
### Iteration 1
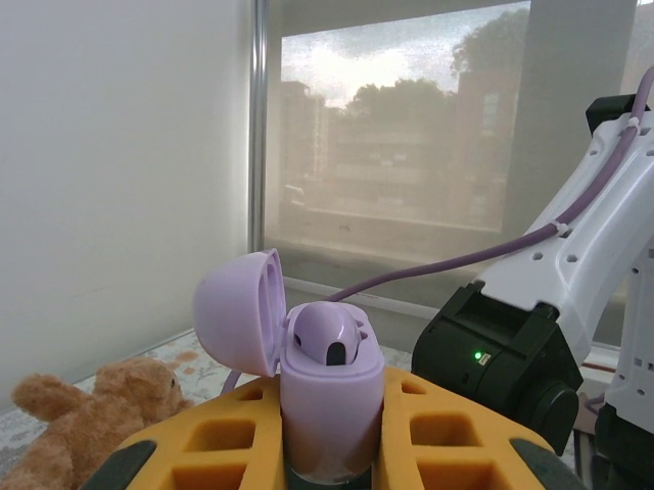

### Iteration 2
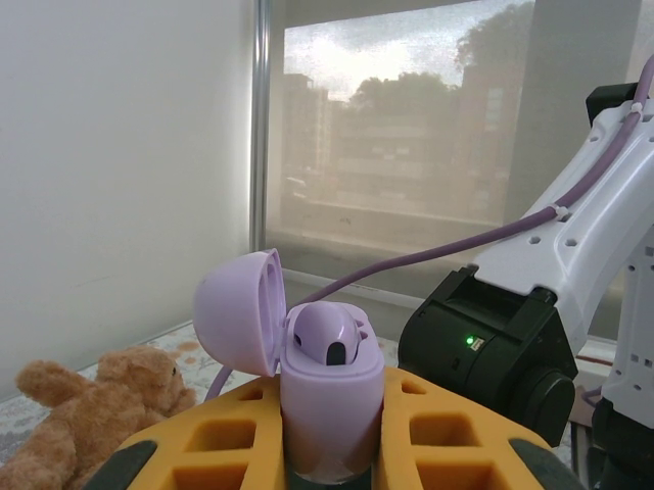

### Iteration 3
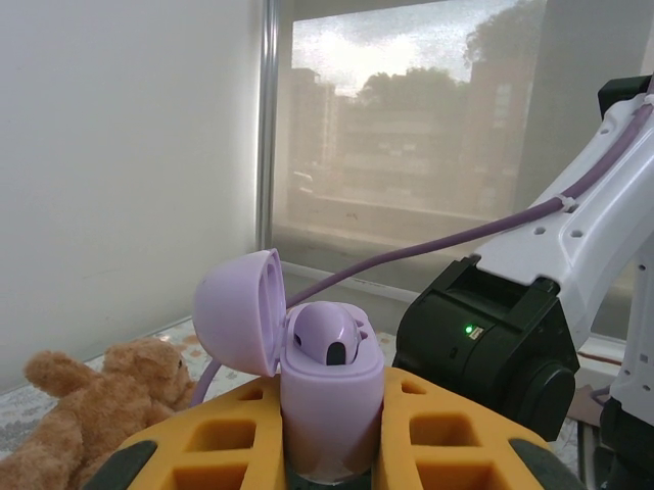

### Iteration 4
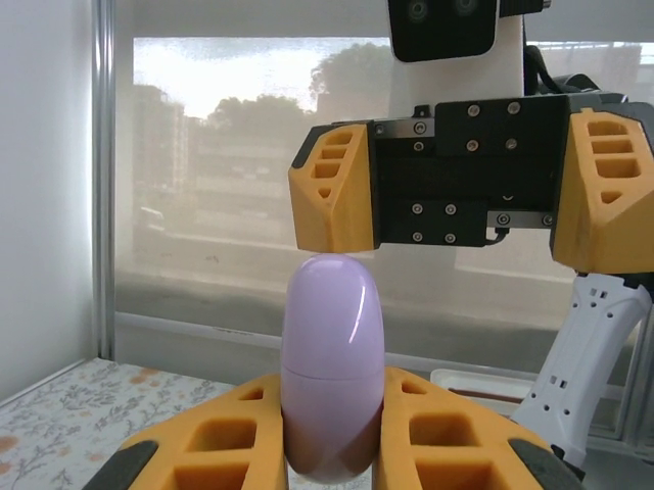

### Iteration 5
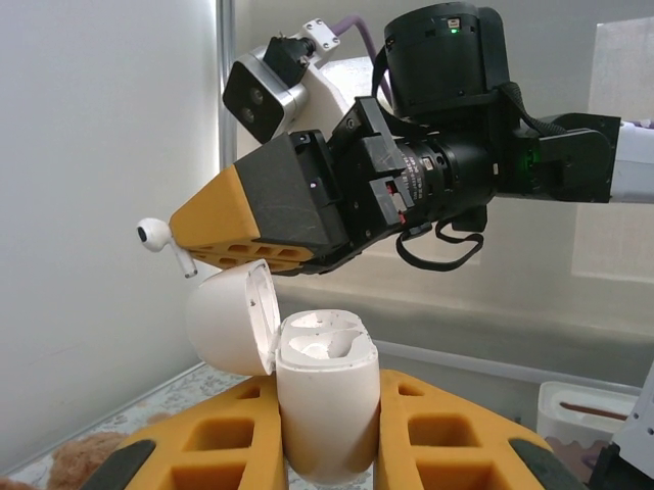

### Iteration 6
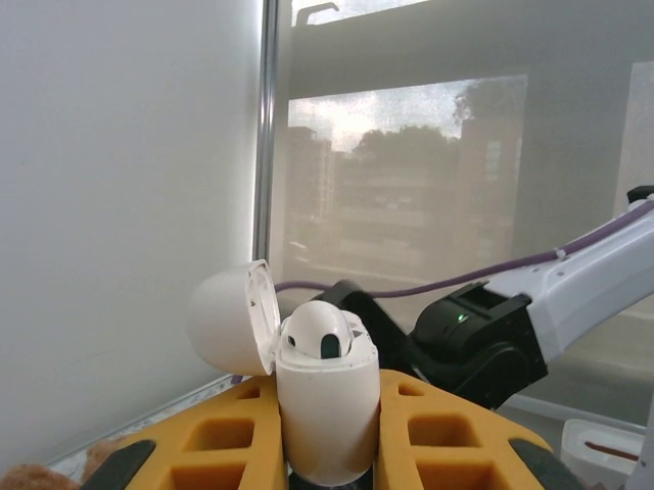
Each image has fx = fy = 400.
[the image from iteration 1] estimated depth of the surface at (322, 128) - 95.6 centimeters
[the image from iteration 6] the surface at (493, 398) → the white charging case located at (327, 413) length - 22.1 centimeters
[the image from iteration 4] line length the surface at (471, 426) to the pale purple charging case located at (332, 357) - 2.5 centimeters
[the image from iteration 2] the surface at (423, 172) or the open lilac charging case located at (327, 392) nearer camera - The open lilac charging case located at (327, 392)
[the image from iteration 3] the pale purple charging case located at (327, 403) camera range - 6.8 centimeters
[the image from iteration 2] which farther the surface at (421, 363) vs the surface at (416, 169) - The surface at (416, 169)
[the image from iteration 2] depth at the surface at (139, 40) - 71.9 centimeters
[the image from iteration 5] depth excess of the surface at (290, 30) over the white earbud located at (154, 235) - 72.6 centimeters
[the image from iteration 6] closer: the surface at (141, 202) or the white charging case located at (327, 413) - The white charging case located at (327, 413)
